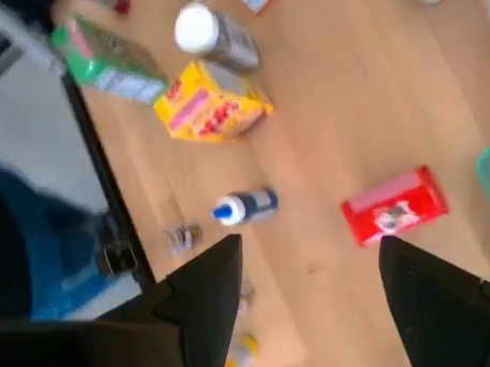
Operator: gripper needs to avoid the blue-capped bottle — move left or right?
Robot: Right
Operator: Compared with the blue-capped bottle, is the box located at (x=212, y=106) down or up in the picture?
Robot: Up
Operator: If the gripper were moved 110 millimetres forward, would its fingertips stop short of the box located at (x=212, y=106)? (yes/no)
Robot: Yes
Operator: Assuming the box located at (x=212, y=106) does not move, does the gripper need to slide leftward to line up with it? (yes/no)
Robot: Yes
